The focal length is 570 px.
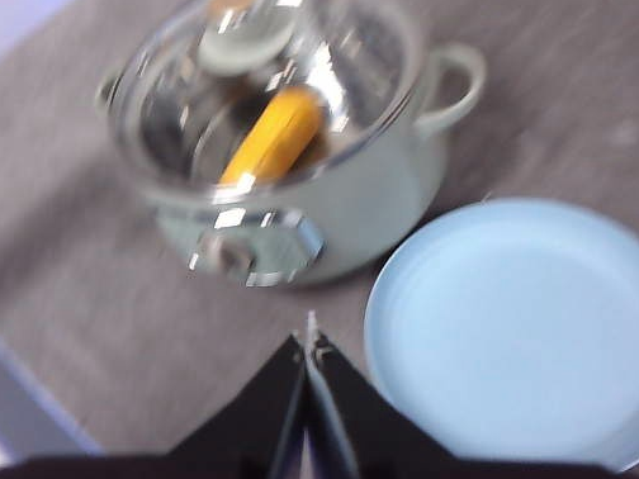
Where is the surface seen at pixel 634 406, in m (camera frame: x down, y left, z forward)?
(0.100, -0.188, 0.348)

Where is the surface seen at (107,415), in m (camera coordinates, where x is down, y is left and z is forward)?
(0.133, 0.161, 0.433)

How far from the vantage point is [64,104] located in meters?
0.67

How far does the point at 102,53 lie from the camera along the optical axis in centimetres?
71.8

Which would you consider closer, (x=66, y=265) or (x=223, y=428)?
(x=223, y=428)

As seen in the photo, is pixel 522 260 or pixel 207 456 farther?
pixel 522 260

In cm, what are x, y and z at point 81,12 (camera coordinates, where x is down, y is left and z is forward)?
(-31.7, 33.0, 79.0)

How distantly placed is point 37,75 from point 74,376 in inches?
17.50

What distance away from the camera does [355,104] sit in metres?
0.50

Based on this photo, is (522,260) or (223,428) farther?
(522,260)

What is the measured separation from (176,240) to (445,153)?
0.696 ft

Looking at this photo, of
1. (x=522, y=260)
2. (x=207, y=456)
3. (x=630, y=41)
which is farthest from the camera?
(x=630, y=41)

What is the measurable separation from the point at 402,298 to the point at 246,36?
215 mm

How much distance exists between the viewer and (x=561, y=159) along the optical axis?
467 millimetres

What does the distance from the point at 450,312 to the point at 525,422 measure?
8.7cm

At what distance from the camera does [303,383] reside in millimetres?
108

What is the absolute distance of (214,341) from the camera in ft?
1.47

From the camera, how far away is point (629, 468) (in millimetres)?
335

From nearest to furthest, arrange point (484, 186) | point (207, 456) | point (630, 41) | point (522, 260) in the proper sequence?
point (207, 456)
point (522, 260)
point (484, 186)
point (630, 41)

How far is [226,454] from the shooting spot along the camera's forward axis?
0.08 m

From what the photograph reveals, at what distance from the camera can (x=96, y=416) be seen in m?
0.43

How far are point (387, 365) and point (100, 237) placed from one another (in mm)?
306

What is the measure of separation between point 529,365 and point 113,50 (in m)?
0.61
